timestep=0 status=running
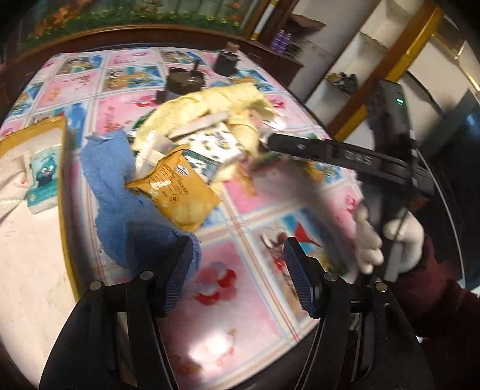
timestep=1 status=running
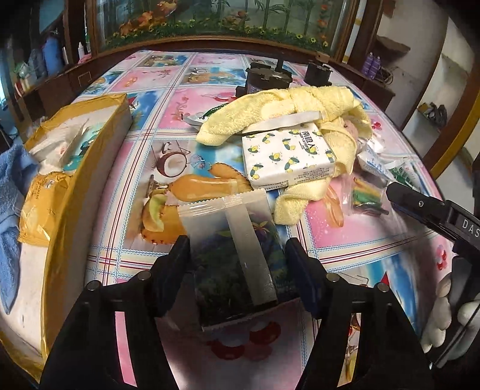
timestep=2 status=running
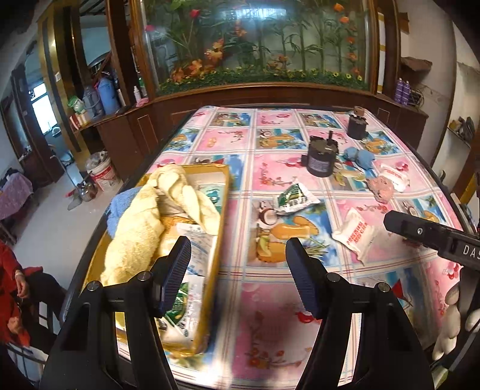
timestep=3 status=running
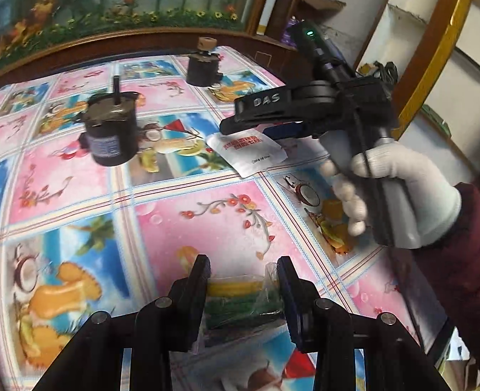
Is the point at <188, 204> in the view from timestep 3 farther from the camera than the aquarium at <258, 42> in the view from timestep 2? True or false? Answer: False.
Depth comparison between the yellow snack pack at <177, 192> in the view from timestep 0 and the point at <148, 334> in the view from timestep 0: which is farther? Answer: The yellow snack pack at <177, 192> in the view from timestep 0.
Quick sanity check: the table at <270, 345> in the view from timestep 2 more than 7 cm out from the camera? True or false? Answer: True.
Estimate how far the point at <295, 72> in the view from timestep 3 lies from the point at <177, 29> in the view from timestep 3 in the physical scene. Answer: Approximately 84.5 cm.
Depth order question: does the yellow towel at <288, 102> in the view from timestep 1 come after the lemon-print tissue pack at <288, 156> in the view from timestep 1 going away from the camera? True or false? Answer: True.
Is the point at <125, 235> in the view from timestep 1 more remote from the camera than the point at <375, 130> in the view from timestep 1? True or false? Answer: False.
